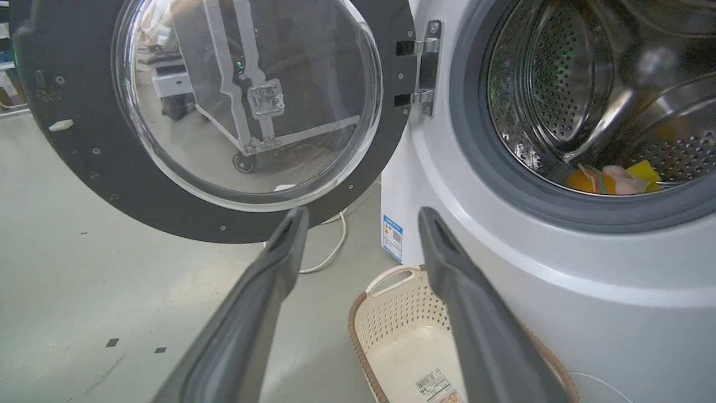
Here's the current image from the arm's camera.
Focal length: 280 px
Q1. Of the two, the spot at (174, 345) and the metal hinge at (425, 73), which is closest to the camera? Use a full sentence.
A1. Of the spot at (174, 345) and the metal hinge at (425, 73), the shallower in depth is the metal hinge at (425, 73).

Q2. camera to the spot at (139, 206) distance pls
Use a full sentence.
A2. From the viewpoint of this photo, the spot at (139, 206) is 0.333 m away.

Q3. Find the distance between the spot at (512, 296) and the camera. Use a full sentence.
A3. Judging by eye, the spot at (512, 296) is 0.432 m from the camera.

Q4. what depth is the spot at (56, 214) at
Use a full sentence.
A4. The spot at (56, 214) appears at a camera distance of 0.990 m.

